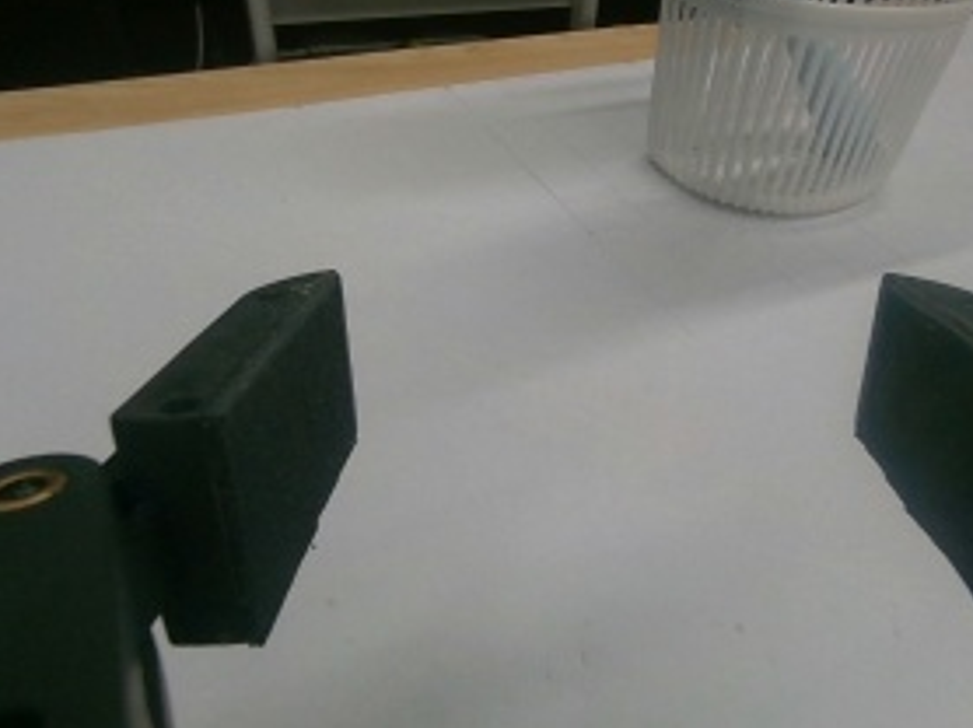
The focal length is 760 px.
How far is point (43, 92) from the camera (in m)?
0.398
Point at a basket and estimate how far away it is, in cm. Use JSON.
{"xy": [796, 75], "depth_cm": 29.7}
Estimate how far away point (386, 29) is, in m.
1.939
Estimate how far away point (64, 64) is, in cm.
138.3
